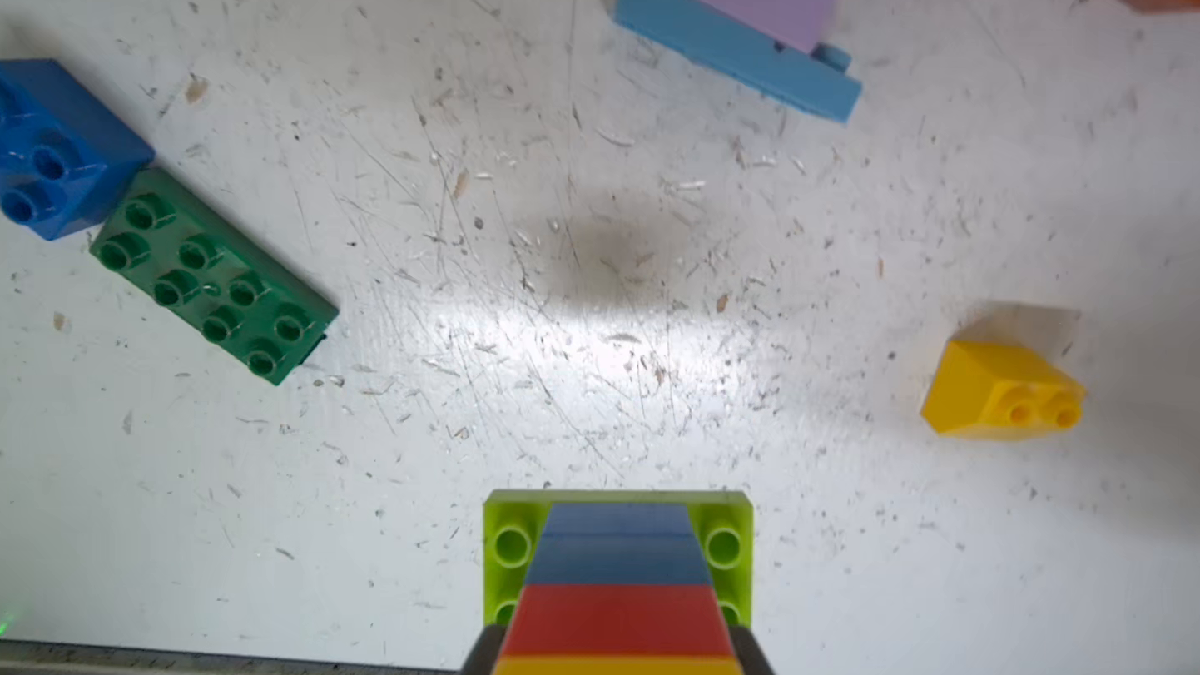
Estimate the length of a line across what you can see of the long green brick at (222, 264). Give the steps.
Real size ≈ 3.4 cm
Edge pixels: (183, 320), (244, 234)
Size in pixels = √((244 - 183)² + (320 - 234)²) = 105 px
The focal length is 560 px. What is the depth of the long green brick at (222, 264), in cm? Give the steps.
Distance from the camera = focal length · real size / size in pixels = 560 · 3.4 / 105 = 18.1 cm
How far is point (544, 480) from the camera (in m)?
0.221
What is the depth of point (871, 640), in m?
0.270
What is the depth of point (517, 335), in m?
0.194
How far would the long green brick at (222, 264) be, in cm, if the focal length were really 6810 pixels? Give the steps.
Distance from the camera = focal length · real size / size in pixels = 6810 · 3.4 / 105 = 220.5 cm
